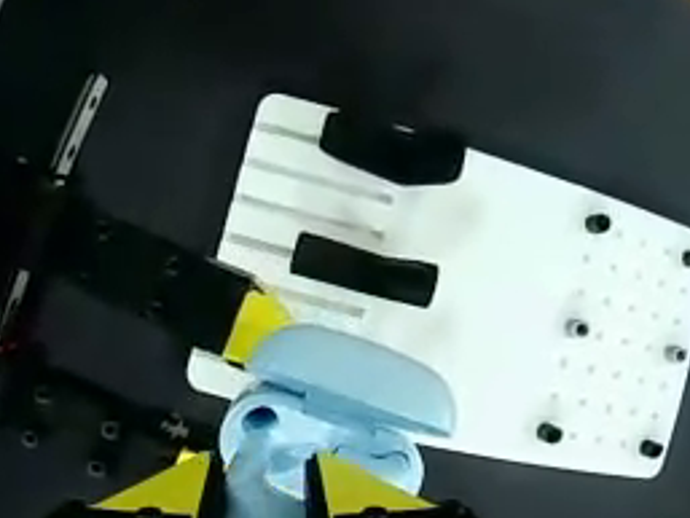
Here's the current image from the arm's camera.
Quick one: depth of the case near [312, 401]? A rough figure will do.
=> Approximately 13 centimetres
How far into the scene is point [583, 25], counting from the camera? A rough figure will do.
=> Approximately 32 centimetres
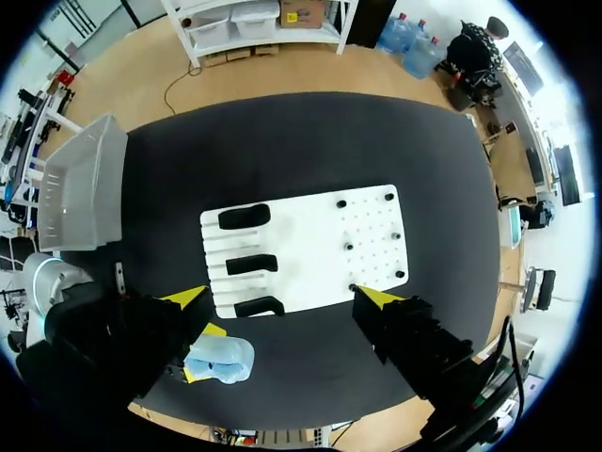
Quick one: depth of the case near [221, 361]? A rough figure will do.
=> Approximately 9 centimetres
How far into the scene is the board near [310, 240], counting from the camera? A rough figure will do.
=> Approximately 27 centimetres
